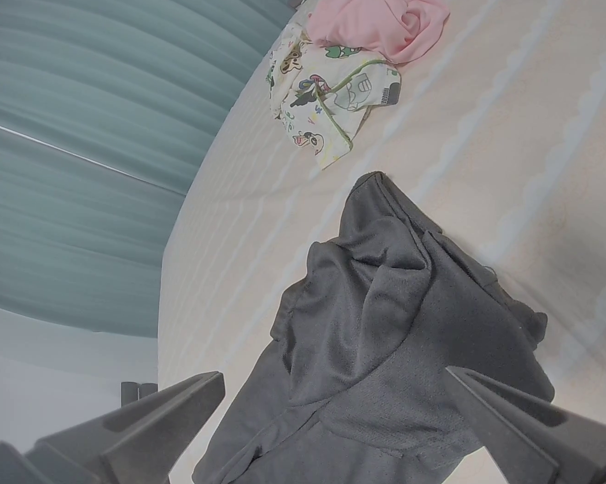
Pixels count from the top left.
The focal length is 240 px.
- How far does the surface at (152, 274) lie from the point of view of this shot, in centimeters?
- 177.7 centimeters
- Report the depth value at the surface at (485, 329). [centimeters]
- 10.0 centimeters
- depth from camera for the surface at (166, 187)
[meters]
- 1.470 meters
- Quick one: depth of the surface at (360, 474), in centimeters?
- 13.1 centimeters
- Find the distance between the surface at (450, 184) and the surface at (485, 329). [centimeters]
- 11.1 centimeters
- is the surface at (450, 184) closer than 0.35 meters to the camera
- Yes
